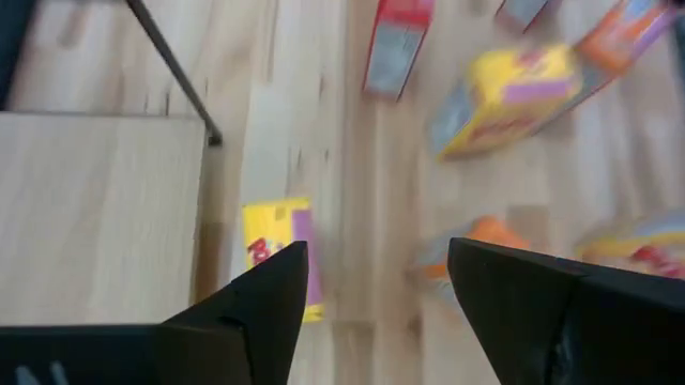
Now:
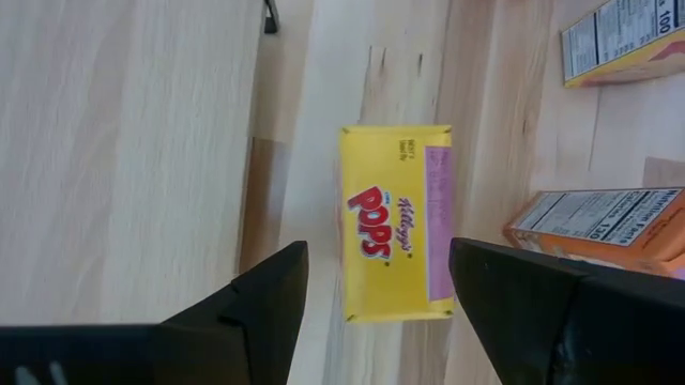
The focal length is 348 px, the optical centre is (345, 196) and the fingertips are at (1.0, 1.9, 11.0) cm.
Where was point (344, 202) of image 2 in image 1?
[245, 249]
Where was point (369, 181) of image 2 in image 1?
[258, 234]
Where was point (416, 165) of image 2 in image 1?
[287, 221]
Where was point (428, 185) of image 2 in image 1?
[295, 233]
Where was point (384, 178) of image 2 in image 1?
[267, 231]
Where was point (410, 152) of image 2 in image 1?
[283, 214]
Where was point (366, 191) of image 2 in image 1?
[257, 241]
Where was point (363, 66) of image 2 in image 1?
[285, 162]
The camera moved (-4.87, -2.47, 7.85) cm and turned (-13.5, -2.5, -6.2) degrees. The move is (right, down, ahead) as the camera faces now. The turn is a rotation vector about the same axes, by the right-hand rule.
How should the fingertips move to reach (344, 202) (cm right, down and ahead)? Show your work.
Match in image 1: (245, 249)
Lens distortion: small
Without the rotation = (245, 249) rotated by (13.5, 2.5, 6.2) degrees = (261, 156)
Parallax in x = 261 − 344 = -83 px
Pixels from centre = 261 − 345 = -84 px
Depth = (focal length × move right − pixels from centre × move ahead) ÷ parallax = (348 × (-4.87) − (-84) × 7.85) ÷ (-83) = (-1694.76 − (-659.4)) ÷ (-83) = -1035.36 ÷ (-83) = 12.5 cm
Right of the camera = (x − centre x) × depth ÷ focal length = (344 − 345) × 12.5 ÷ 348 = 0.0 cm
Down from the camera = (y − centre y) × depth ÷ focal length = (202 − 196) × 12.5 ÷ 348 = 0.2 cm
Offset = (right, down, depth) − fingertips = (0.0, 0.2, 12.5) − (1.0, 1.9, 11.0) = (-1.0, -1.7, 1.5) cm
Between the fingers? no
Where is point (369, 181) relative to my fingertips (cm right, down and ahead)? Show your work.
Match in image 1: (258, 234)
Lens distortion: small
Without the rotation = (258, 234) rotated by (13.5, 2.5, 6.2) degrees = (274, 143)
Parallax in x = 274 − 369 = -95 px
Pixels from centre = 274 − 345 = -71 px
Depth = (focal length × move right − pixels from centre × move ahead) ÷ parallax = (348 × (-4.87) − (-71) × 7.85) ÷ (-95) = (-1694.76 − (-557.35)) ÷ (-95) = -1137.41 ÷ (-95) = 12.0 cm
Right of the camera = (x − centre x) × depth ÷ focal length = (369 − 345) × 12.0 ÷ 348 = 0.8 cm
Down from the camera = (y − centre y) × depth ÷ focal length = (181 − 196) × 12.0 ÷ 348 = -0.5 cm
Offset = (right, down, depth) − fingertips = (0.8, -0.5, 12.0) − (1.0, 1.9, 11.0) = (-0.2, -2.4, 1.0) cm
Between the fingers? no
